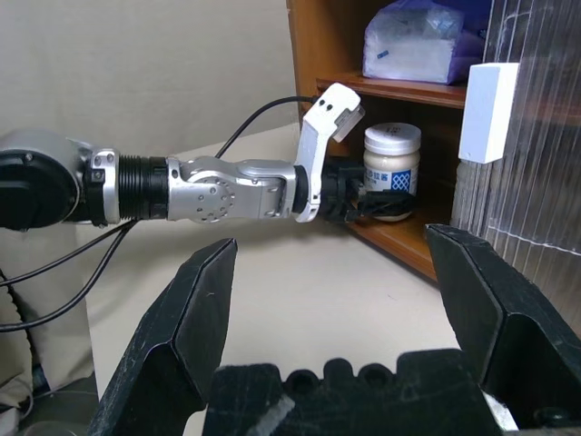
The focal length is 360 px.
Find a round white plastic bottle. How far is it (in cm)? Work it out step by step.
Location: (392, 143)
Opposite edges: (390, 189), (393, 122)
Apparent size = sqrt((393 - 390)^2 + (189 - 122)^2) = 67 px
Real size: about 6.8 cm
Depth = focal length * real size / apparent size = 360 * 6.8 / 67 = 36.5 cm
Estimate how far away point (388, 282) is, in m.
0.327
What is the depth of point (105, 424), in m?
0.057
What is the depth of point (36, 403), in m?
1.050
